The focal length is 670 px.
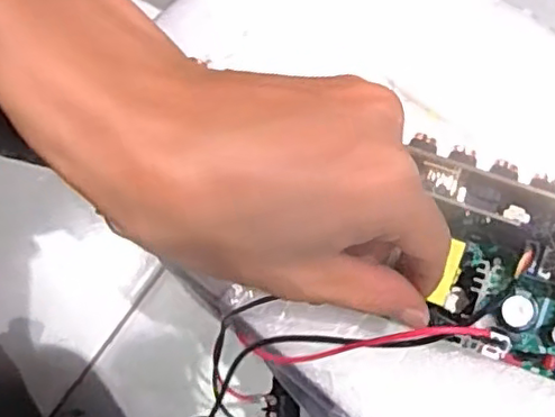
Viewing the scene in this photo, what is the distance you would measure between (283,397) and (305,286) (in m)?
0.25

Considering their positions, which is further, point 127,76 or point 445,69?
point 445,69

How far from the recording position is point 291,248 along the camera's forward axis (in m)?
0.20

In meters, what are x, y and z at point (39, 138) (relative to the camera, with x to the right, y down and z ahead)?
(-0.064, -0.019, 0.207)

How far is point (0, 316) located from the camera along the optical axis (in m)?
0.70

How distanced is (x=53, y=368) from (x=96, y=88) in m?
0.53

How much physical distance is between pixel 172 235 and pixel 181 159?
0.02 meters

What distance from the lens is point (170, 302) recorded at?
676 mm

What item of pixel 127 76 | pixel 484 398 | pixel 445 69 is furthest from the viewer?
pixel 445 69

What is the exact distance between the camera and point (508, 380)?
280mm

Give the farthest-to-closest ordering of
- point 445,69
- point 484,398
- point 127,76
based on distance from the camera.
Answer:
point 445,69, point 484,398, point 127,76

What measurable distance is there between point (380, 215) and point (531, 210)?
0.291 ft

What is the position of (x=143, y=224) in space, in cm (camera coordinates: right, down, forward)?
(-3.6, 0.5, 20.5)

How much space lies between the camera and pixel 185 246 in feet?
0.67

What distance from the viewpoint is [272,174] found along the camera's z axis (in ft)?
0.63

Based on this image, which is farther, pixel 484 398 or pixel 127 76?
pixel 484 398

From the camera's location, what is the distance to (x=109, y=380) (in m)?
0.67

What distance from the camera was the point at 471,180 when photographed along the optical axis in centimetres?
25.4

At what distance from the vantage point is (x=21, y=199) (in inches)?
29.05

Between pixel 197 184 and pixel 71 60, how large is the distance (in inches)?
1.99

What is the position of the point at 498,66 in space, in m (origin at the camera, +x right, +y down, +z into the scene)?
(0.113, -0.073, 0.330)

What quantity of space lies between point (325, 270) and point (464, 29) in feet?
0.61
